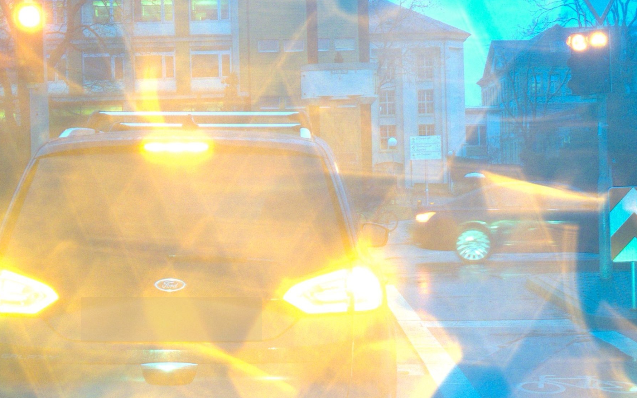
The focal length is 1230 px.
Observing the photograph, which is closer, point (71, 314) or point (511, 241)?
point (71, 314)

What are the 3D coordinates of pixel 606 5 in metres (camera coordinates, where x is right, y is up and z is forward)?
(3.62, 2.41, 15.38)

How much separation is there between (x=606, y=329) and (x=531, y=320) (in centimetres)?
75

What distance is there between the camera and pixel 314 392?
473 centimetres

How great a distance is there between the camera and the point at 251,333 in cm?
475

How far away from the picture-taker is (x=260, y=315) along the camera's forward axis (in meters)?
4.73

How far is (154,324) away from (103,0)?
8493 millimetres

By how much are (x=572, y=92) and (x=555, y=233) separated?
4.75 ft

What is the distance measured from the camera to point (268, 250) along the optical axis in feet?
15.6

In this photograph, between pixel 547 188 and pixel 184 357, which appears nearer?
pixel 184 357

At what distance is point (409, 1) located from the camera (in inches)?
620

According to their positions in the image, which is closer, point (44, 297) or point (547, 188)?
point (44, 297)

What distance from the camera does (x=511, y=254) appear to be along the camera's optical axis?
12630mm

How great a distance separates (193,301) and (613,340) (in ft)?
27.7

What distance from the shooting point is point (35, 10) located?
12.6 meters

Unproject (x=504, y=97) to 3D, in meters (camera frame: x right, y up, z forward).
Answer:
(1.93, 1.04, 12.68)

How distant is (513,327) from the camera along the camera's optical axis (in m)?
12.5

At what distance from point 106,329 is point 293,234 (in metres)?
0.80

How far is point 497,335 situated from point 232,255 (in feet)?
26.9

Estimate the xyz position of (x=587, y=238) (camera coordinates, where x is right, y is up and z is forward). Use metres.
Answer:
(2.74, -0.40, 12.49)

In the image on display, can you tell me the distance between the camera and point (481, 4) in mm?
15620
